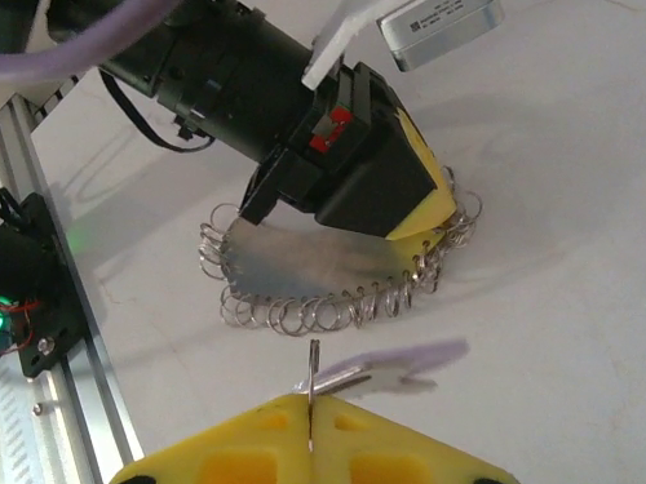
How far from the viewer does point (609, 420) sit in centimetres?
22.8

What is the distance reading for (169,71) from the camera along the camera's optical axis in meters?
0.201

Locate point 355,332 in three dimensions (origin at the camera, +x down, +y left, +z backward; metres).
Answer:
(0.053, -0.019, -0.300)

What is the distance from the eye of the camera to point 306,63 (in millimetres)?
217

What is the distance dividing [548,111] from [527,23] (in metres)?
0.070

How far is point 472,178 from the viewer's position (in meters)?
0.303

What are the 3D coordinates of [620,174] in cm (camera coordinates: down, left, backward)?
(-3.5, -15.4, -26.6)

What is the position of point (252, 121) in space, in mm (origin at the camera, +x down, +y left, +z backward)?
(-51, 30, -213)

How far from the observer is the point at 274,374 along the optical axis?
0.314 m

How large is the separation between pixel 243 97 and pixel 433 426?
0.185 m

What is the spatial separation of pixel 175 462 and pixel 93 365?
369mm

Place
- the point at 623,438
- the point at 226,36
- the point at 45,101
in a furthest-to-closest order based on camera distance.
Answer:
the point at 45,101 → the point at 623,438 → the point at 226,36

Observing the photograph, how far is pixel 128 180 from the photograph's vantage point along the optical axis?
0.461m

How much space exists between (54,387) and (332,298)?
253 millimetres

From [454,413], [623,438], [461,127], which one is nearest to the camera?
[623,438]

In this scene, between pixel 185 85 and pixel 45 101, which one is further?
pixel 45 101

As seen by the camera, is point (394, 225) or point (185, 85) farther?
point (394, 225)

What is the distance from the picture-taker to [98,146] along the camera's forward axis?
0.506 metres

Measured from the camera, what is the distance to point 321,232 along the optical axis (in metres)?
0.338

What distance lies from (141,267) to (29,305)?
0.118 meters

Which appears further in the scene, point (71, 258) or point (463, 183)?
point (71, 258)

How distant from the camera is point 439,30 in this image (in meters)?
0.191

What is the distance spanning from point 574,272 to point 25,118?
633mm
